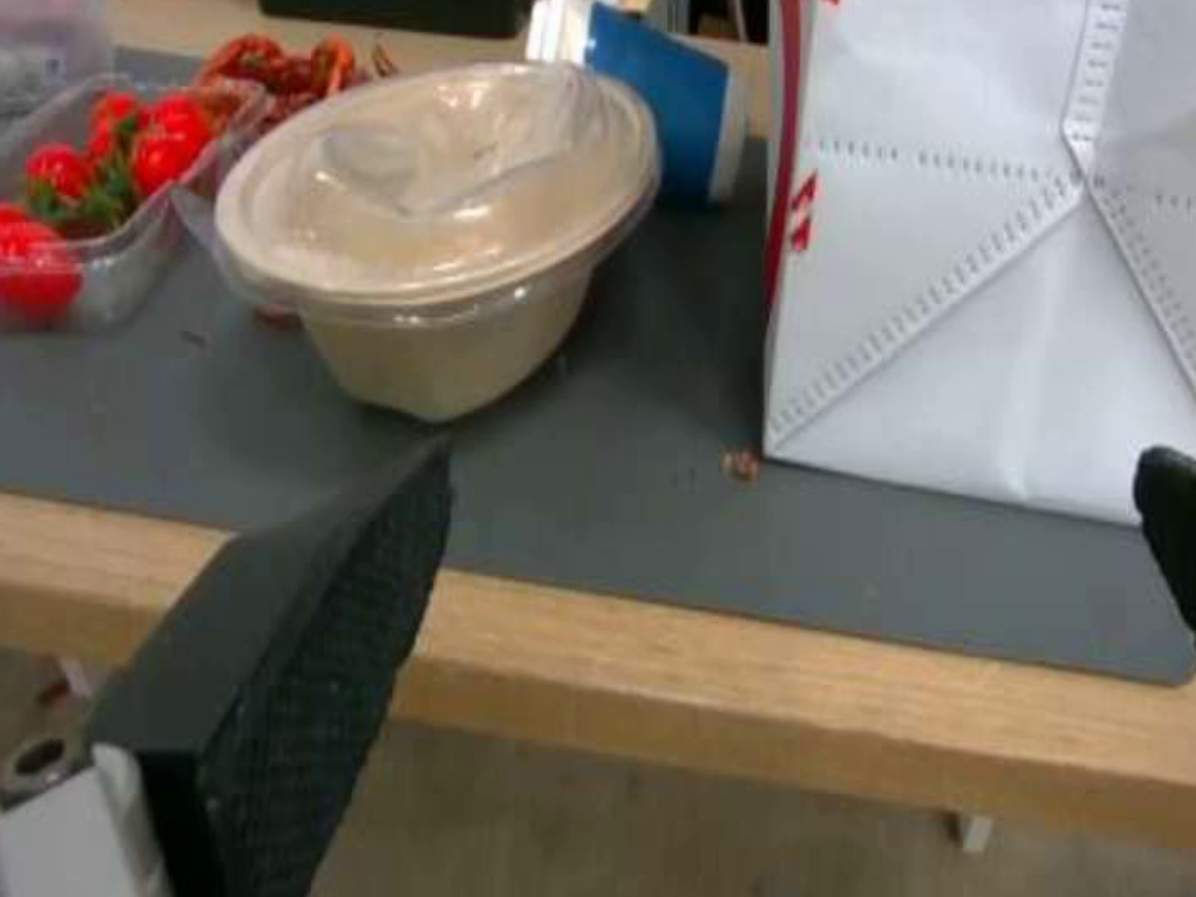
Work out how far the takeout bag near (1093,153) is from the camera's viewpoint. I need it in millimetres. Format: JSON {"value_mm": 284}
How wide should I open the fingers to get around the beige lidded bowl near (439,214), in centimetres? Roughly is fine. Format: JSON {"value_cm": 17}
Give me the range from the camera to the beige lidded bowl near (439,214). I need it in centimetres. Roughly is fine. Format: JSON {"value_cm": 30}
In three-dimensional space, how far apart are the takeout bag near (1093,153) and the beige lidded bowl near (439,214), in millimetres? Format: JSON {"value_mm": 232}
